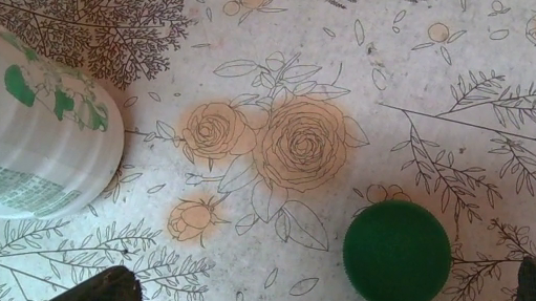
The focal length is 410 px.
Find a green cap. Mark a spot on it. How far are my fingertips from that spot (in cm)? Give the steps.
Where the fingertips would meet: at (327, 283), depth ≈ 9.6 cm
Green cap: at (395, 244), depth ≈ 14.6 cm
Forward = object depth - fingertip depth = 14.6 - 9.6 = 5.0 cm
Right of the fingertips ≈ 2.5 cm
Down from the fingertips ≈ 0.3 cm
Distance = √(forward² + right² + down²) = √(5.0² + 2.5² + 0.3²) = 5.6 cm
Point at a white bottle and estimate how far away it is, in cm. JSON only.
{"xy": [52, 129], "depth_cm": 14.5}
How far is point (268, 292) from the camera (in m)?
0.160
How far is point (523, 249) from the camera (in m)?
0.152
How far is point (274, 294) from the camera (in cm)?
16.0
